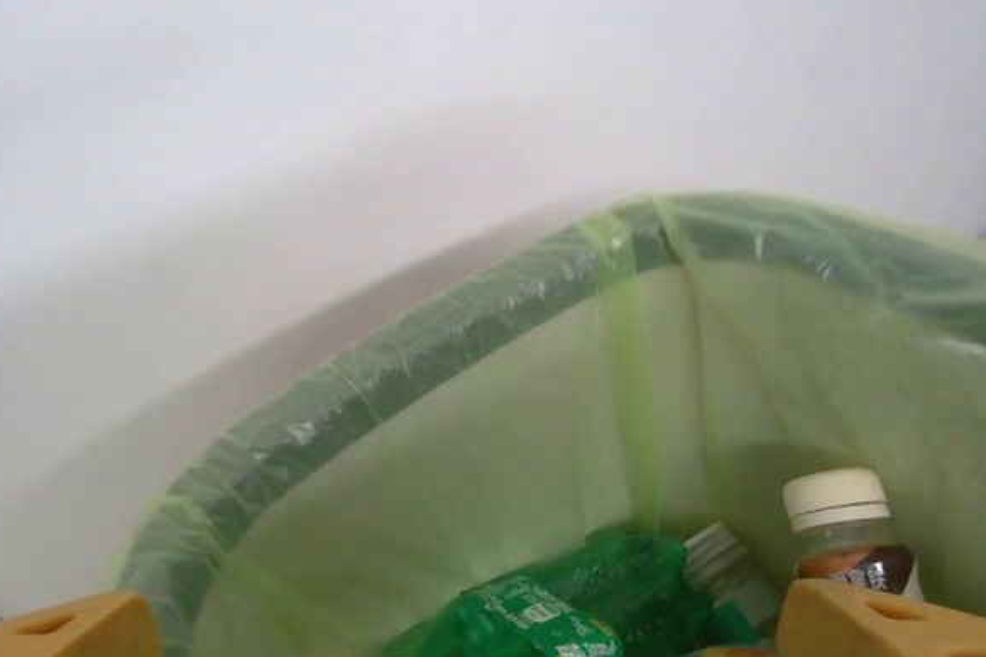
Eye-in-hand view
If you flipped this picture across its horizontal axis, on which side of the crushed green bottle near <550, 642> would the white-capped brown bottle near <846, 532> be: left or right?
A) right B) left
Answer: A
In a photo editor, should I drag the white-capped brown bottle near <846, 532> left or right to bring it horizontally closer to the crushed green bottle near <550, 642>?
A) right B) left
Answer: B
